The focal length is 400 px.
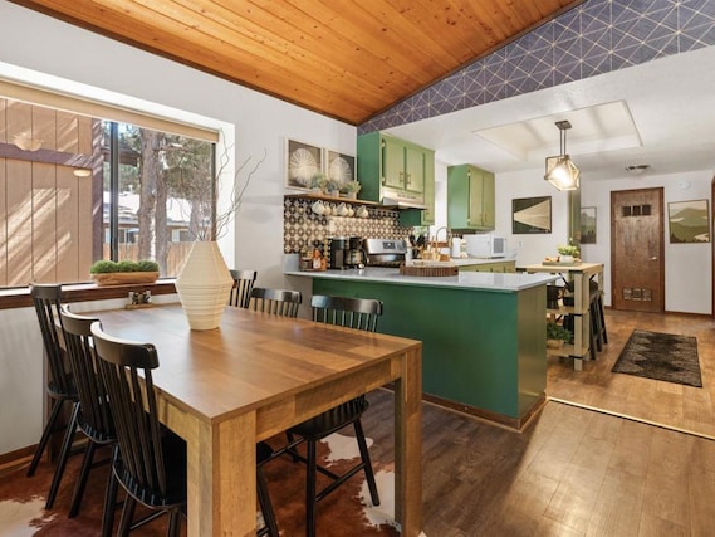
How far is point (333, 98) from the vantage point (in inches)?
139

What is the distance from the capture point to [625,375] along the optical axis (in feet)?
11.2

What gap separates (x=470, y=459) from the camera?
2076 mm

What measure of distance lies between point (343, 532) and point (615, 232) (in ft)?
22.6

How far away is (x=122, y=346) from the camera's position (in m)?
0.97

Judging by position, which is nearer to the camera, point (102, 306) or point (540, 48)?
point (102, 306)

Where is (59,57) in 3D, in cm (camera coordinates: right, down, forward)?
(-166, -117, 213)

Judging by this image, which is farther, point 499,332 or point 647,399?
point 647,399

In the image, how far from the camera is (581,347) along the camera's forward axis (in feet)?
11.8

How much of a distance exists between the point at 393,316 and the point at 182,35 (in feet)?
7.68

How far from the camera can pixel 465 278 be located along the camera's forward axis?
9.25 ft

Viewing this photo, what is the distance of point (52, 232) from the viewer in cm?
237

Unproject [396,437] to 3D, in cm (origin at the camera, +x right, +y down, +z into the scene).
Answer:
(14, 63, 149)

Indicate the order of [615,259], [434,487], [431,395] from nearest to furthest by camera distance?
[434,487] → [431,395] → [615,259]

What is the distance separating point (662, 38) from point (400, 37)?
1600mm

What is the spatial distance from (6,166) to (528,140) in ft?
17.2

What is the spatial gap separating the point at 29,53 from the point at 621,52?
346 cm

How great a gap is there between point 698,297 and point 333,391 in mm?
7061

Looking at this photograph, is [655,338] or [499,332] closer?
[499,332]

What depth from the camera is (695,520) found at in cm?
164

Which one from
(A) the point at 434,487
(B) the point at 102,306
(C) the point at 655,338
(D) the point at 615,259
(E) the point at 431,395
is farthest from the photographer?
(D) the point at 615,259

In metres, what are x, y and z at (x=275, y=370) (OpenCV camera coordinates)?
(-0.25, 0.31, 1.18)

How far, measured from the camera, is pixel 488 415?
8.26ft
